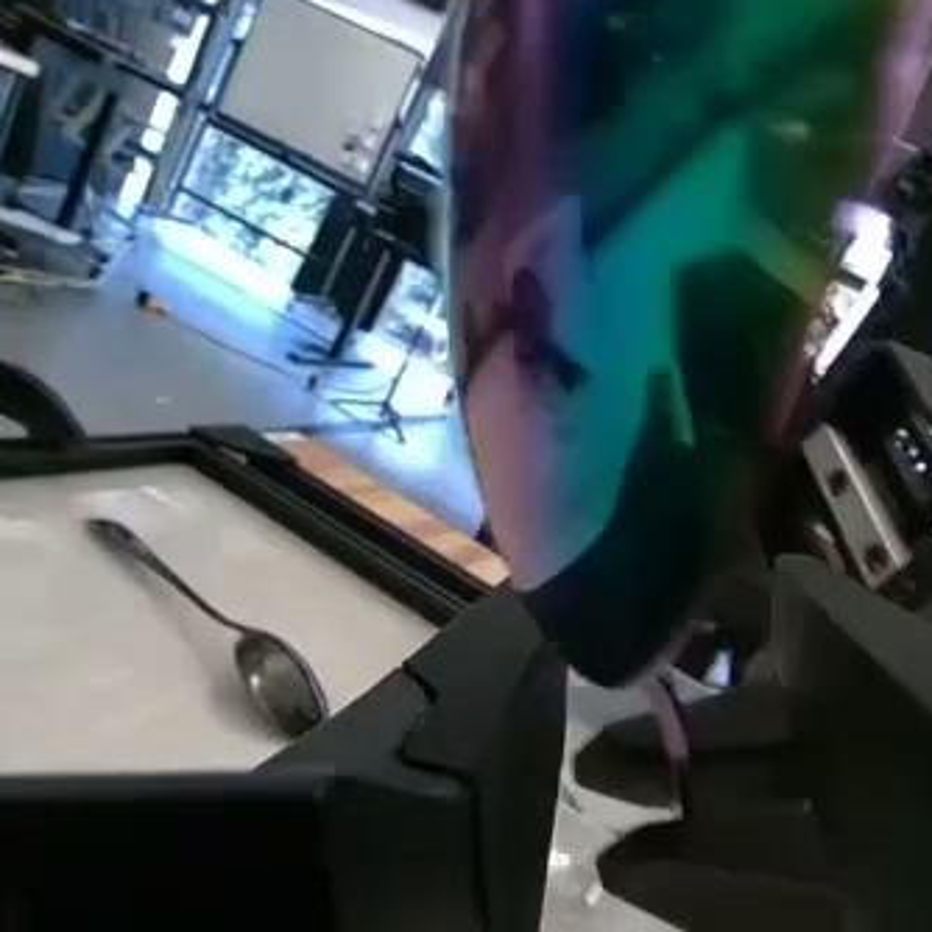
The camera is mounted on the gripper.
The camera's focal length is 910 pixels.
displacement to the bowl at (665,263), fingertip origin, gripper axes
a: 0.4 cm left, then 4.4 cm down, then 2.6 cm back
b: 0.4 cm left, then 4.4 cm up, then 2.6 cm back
b: 0.4 cm left, then 4.4 cm up, then 2.6 cm back
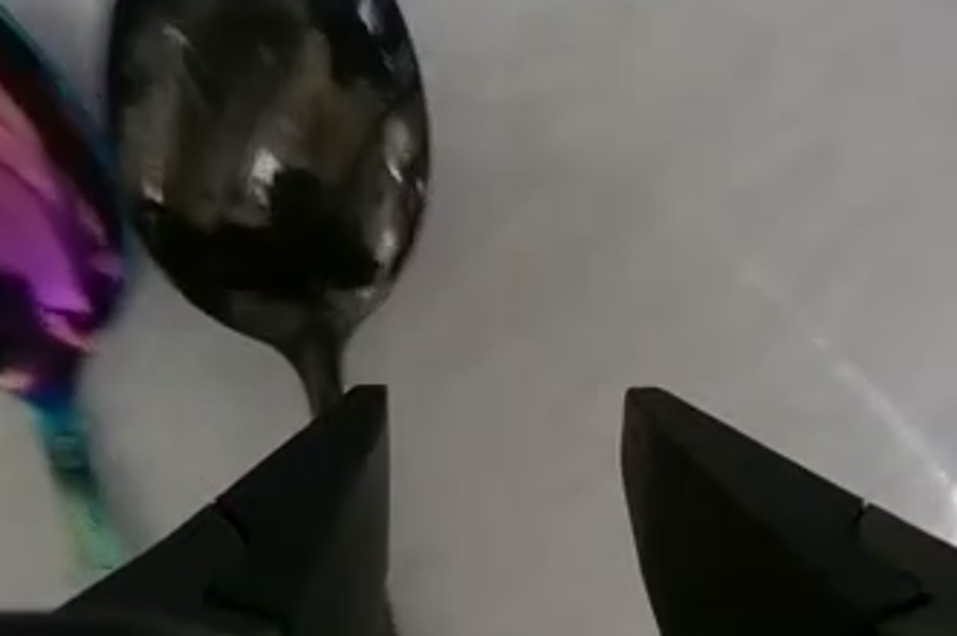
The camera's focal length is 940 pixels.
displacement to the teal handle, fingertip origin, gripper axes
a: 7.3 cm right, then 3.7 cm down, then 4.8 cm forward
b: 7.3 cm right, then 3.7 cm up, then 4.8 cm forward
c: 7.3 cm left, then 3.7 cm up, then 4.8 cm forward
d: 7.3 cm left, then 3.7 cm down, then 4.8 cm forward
d: 7.3 cm left, then 3.7 cm down, then 4.8 cm forward
